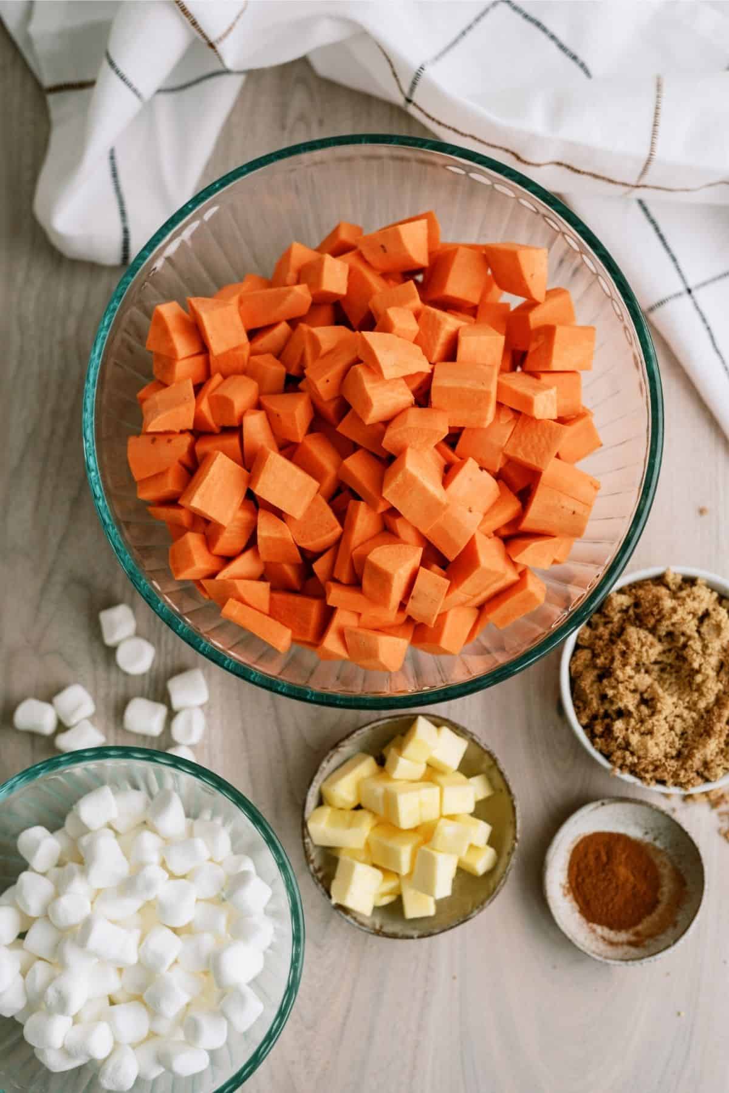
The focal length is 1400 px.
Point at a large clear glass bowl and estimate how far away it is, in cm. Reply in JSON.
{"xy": [372, 201], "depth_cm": 64.5}
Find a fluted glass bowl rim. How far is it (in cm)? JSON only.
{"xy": [427, 693], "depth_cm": 58.6}
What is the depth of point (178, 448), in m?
0.57
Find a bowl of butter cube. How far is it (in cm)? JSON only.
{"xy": [409, 827], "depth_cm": 64.2}
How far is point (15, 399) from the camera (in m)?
0.67
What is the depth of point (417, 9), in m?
0.63
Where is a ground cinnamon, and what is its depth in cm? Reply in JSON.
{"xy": [613, 880], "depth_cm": 66.0}
